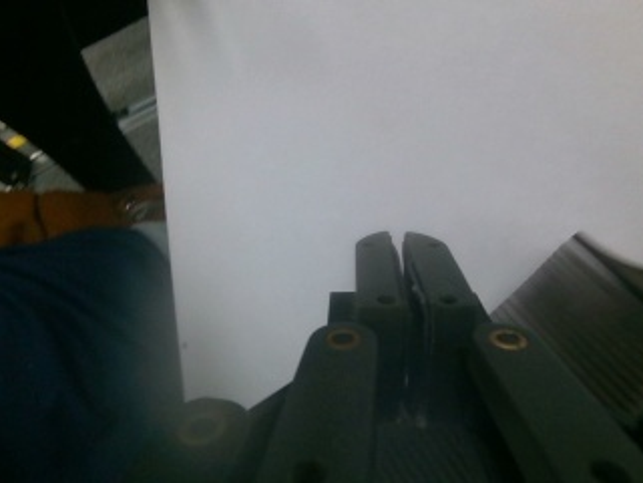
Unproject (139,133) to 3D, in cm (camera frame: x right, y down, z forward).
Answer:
(-50.7, -30.3, 126.9)

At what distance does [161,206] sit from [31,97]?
0.450ft

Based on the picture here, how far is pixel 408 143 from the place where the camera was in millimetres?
164

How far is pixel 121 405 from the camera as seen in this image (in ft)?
0.729

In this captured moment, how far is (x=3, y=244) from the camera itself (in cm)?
34.6

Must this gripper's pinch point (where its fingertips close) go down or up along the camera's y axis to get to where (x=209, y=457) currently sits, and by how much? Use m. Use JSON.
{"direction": "down", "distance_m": 0.016}

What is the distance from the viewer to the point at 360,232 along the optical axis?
0.155m

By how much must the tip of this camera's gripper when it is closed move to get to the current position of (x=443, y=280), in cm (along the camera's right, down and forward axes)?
(0.5, -0.1, -2.7)

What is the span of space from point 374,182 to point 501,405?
0.114 m

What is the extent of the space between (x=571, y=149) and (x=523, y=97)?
2.8 cm

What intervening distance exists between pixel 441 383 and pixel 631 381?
0.045 meters

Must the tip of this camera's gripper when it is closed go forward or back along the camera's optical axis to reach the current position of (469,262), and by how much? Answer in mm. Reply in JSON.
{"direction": "forward", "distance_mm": 26}

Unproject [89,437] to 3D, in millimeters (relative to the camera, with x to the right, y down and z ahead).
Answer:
(-108, 92, 213)

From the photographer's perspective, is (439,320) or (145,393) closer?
(439,320)

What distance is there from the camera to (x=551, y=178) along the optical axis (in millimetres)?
139

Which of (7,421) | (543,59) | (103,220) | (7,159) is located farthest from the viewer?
(7,159)

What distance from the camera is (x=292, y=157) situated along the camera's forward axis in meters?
0.179

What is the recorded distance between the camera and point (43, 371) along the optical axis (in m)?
0.222

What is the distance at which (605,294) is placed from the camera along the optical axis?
0.114 m

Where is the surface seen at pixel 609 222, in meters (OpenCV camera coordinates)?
(0.089, -0.006, 0.127)

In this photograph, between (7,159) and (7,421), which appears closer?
(7,421)

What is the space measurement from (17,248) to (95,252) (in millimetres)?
59

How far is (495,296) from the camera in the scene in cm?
13.0

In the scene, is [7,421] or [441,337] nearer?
[441,337]

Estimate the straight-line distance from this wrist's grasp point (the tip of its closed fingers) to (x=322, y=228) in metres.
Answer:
0.054

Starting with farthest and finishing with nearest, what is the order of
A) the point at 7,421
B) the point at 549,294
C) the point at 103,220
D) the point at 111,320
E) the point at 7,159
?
the point at 7,159, the point at 103,220, the point at 111,320, the point at 7,421, the point at 549,294

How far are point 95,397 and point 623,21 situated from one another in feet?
0.931
